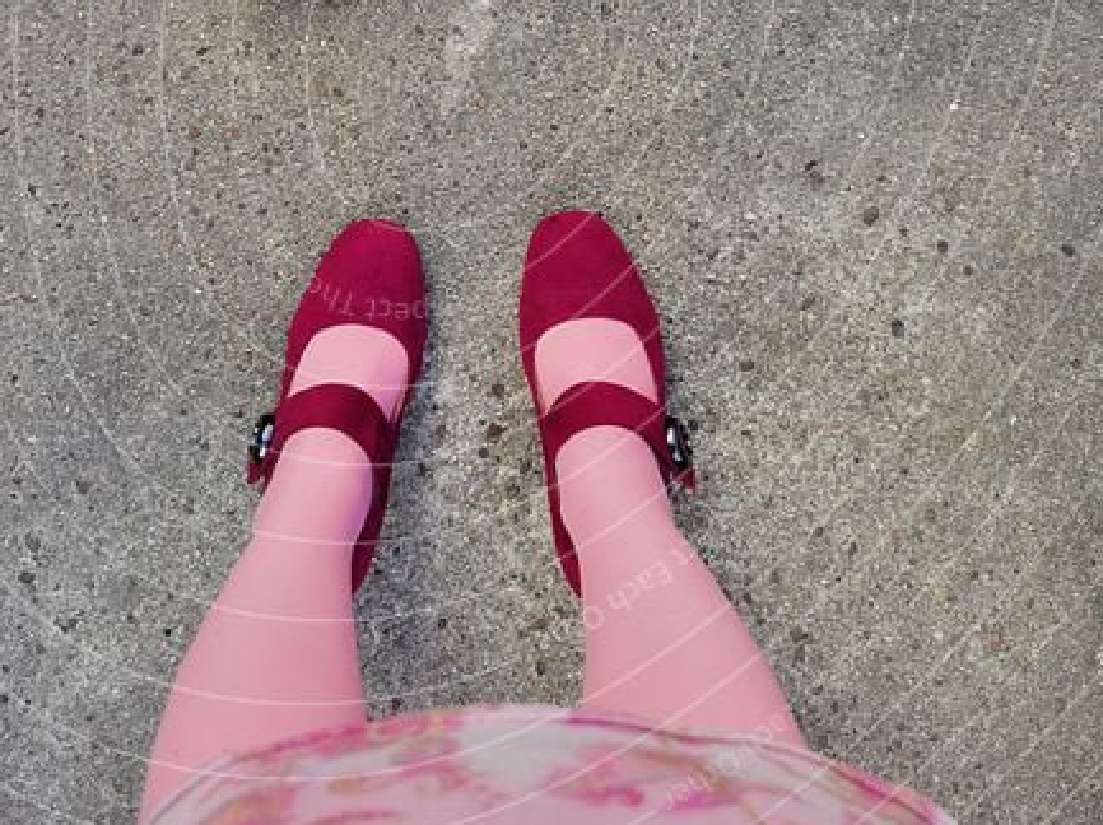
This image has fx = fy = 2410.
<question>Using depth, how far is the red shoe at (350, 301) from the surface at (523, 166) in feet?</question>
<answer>0.4 feet</answer>
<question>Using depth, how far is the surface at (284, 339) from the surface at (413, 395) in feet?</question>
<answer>0.3 feet</answer>
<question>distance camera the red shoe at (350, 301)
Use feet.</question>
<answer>4.6 feet</answer>
